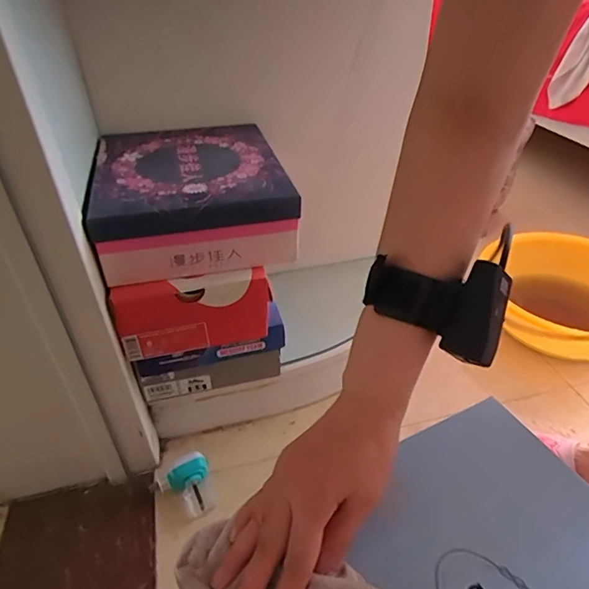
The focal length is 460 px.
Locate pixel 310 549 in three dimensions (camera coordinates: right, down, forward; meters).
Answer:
(0.011, 0.166, 0.302)

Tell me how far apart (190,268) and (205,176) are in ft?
0.438

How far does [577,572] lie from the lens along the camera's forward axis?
1.195 ft

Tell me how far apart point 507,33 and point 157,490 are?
724 millimetres

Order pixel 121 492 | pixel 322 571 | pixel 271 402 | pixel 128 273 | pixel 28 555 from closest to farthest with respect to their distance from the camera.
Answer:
pixel 322 571 < pixel 128 273 < pixel 28 555 < pixel 121 492 < pixel 271 402

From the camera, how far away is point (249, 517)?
0.337 metres

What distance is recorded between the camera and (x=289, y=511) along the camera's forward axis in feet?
1.013

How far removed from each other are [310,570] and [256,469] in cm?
48.6

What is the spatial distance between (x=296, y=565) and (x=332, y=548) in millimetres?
26

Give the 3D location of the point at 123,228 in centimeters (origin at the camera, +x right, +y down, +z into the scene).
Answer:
(-20.4, -7.9, 55.5)

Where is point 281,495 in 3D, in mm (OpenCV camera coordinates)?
(-9, 138, 320)

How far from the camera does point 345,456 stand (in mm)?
320

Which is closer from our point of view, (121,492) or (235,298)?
(235,298)

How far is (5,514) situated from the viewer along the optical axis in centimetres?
71.4

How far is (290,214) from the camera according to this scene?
610 millimetres

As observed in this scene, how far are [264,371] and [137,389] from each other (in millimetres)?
200

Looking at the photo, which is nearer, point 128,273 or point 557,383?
point 128,273

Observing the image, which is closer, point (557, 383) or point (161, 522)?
point (161, 522)

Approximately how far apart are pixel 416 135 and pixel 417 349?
154mm

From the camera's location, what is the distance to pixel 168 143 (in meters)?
0.737

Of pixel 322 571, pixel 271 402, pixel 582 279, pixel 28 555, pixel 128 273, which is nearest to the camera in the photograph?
pixel 322 571

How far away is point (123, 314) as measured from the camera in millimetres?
610

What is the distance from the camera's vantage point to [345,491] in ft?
1.028
